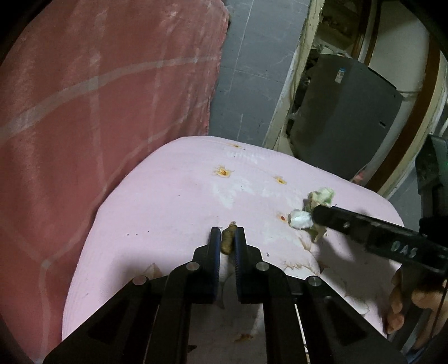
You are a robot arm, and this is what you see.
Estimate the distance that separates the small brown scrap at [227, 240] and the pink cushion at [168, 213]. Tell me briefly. The distance is about 51 mm.
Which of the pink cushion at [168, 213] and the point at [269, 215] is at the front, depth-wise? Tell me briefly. The nearer one is the pink cushion at [168, 213].
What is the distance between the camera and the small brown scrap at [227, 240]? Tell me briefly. The camera is 120 mm from the small brown scrap at [227, 240].
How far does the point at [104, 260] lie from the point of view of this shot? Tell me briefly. It's about 93 mm away.
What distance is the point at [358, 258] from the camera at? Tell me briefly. Estimated at 137 mm.
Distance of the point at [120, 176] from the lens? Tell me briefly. Looks like 162 mm.
